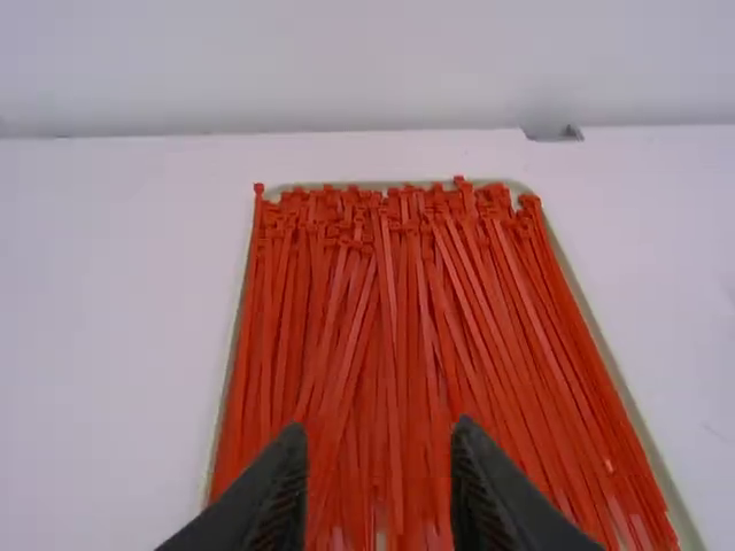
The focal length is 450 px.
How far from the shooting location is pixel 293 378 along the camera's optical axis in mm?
292

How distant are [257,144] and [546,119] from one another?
347 mm

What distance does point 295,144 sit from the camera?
19.52 inches

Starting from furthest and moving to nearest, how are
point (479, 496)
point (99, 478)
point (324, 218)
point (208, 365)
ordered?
1. point (324, 218)
2. point (208, 365)
3. point (99, 478)
4. point (479, 496)

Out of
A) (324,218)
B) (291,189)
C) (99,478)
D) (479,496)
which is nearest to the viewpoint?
(479,496)

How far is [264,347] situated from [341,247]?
105 millimetres

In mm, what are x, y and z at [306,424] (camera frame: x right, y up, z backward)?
(-43, -88, -272)

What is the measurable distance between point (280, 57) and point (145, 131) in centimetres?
18.6

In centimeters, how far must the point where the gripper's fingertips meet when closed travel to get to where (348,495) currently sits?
17.2

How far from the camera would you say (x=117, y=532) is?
0.235 m

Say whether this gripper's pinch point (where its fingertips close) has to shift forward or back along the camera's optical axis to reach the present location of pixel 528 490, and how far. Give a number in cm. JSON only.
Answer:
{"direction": "back", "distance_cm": 3.1}

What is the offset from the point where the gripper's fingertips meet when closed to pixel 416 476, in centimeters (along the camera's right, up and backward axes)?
(2.1, -7.7, -15.7)

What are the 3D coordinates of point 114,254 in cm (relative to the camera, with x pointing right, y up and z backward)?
(-22.0, 2.2, -37.3)

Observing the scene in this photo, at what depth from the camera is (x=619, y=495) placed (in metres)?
0.250

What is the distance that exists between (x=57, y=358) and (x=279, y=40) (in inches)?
14.30

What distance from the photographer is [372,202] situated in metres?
0.409

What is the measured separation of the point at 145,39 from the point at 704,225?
1.904 ft

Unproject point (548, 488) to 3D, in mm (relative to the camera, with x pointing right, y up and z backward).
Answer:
(96, -117, -250)

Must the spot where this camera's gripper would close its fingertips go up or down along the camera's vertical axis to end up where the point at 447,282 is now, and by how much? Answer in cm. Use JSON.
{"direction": "up", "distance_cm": 3.2}

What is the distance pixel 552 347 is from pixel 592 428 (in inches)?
2.34

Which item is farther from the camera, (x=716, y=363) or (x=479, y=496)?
(x=716, y=363)

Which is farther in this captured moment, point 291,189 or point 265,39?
point 265,39

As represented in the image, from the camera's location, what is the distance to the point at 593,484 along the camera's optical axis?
25.2 centimetres

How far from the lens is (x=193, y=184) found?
440 millimetres

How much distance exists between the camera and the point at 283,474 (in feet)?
0.234

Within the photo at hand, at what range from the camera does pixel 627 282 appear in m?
0.366
